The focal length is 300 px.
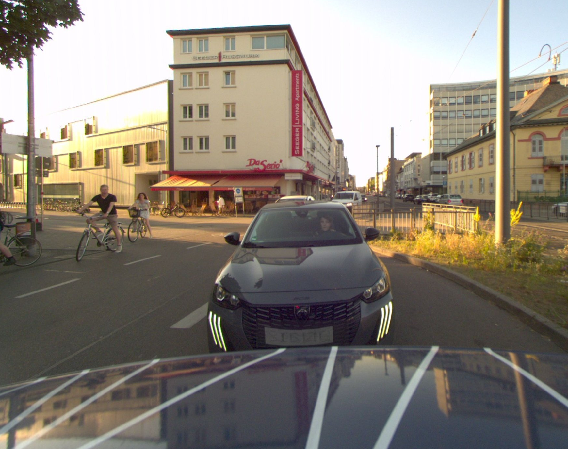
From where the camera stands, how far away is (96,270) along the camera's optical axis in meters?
7.91

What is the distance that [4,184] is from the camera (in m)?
52.7

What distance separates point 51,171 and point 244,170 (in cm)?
3037

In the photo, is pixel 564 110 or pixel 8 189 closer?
pixel 564 110

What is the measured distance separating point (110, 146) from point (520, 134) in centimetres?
4309

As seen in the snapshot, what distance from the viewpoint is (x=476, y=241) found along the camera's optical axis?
8012 mm

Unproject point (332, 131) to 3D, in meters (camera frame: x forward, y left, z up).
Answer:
(62.12, -10.84, 20.07)

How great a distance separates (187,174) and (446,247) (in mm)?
24086

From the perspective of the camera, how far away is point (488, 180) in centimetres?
3475

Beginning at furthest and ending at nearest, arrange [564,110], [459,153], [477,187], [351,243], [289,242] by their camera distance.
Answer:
[459,153]
[477,187]
[564,110]
[289,242]
[351,243]

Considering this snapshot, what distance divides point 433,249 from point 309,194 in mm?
30735

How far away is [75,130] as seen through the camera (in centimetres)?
3867

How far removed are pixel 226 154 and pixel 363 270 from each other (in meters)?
25.3

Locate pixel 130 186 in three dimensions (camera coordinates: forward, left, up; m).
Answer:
(32.41, 14.70, 3.88)

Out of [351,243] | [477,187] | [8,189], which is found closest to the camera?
[351,243]

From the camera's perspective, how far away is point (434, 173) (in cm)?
6403

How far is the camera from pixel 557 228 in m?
11.5

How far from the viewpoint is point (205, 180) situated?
25802 millimetres

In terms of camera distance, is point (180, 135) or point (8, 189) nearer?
point (180, 135)

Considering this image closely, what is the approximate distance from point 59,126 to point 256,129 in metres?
29.2

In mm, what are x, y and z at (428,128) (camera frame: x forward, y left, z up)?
(67038, -35859, 23588)

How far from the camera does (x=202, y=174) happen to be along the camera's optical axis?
27375 mm

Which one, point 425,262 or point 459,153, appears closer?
point 425,262
